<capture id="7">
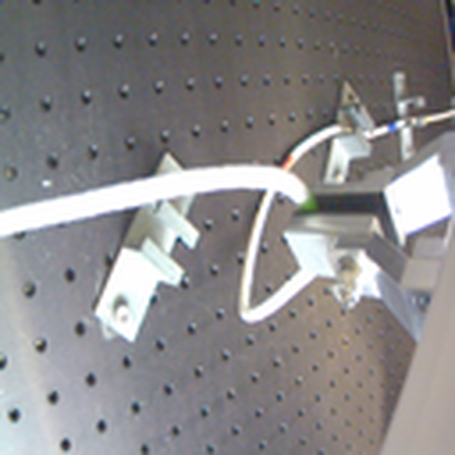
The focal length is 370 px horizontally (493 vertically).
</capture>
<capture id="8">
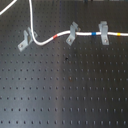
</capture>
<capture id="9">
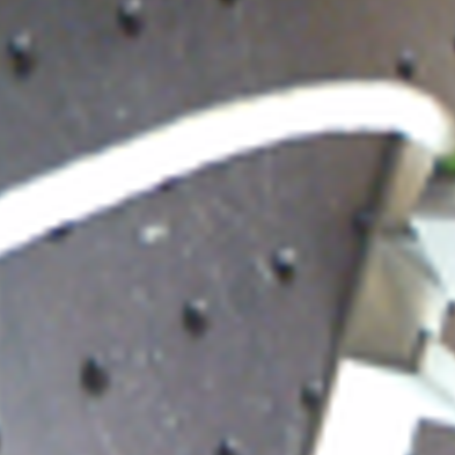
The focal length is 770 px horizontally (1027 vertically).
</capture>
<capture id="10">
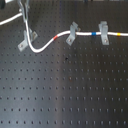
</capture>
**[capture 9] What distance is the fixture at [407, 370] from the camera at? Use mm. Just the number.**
163

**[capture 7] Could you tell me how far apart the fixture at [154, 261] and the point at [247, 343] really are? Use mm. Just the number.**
109

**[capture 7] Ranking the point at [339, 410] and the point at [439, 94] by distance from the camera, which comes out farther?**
point at [439, 94]

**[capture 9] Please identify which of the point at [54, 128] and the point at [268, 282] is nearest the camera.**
point at [54, 128]

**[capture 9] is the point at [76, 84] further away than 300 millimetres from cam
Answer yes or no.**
No.

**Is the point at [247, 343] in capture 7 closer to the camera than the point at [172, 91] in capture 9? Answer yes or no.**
No.

